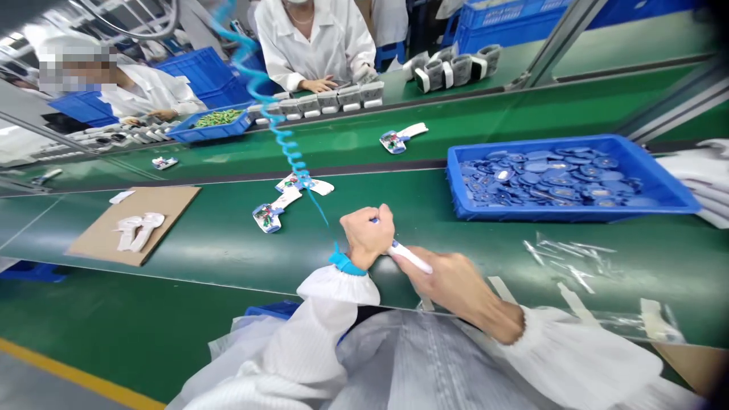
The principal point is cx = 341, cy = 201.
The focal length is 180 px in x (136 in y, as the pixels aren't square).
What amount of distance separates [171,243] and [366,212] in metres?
0.554

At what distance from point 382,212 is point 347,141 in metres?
0.974

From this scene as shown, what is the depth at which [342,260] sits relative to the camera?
263mm

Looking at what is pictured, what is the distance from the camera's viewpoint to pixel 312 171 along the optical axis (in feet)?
1.596

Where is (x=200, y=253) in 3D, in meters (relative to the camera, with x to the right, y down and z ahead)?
(-0.341, 0.166, 0.431)

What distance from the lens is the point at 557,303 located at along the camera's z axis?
0.790 feet

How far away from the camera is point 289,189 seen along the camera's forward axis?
18.22 inches

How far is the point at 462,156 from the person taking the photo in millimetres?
355

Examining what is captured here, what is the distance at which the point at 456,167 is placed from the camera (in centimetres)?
31.4

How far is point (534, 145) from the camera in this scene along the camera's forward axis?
1.070 ft

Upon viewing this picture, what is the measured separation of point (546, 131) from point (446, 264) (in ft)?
2.943

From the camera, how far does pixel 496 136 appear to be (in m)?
0.686

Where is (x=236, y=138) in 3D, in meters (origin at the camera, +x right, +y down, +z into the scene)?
(-0.478, -0.392, 0.819)

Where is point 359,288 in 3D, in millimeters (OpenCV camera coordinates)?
(25, 150, 234)

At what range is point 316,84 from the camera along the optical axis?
799 millimetres

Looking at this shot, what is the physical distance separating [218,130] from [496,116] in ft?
3.358
